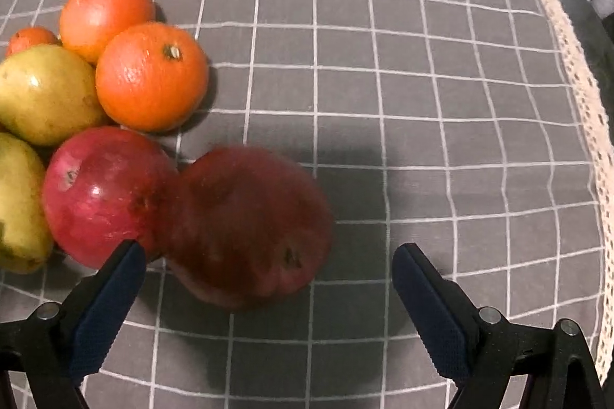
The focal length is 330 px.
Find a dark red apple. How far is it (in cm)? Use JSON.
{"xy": [247, 222], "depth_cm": 10.1}
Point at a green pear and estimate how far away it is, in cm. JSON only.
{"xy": [1, 181], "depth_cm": 12.1}
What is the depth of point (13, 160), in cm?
13.0
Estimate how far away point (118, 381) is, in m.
0.132
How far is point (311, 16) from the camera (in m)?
0.207
